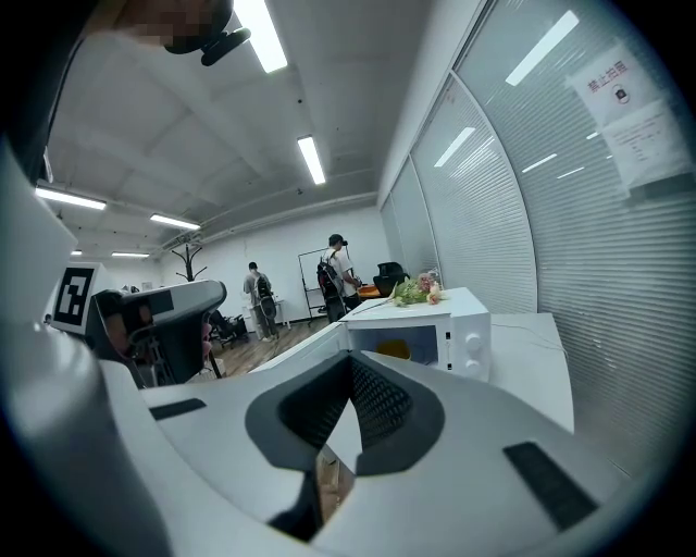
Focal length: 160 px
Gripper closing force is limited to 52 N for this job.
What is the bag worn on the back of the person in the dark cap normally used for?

It is normally used for carrying belongings on the back.

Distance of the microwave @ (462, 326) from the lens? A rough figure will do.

Looks like 16 inches.

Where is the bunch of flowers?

On top of the white microwave

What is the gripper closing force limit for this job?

The gripper closing force limit is 52 N.

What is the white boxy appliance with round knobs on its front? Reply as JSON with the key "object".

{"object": "microwave"}

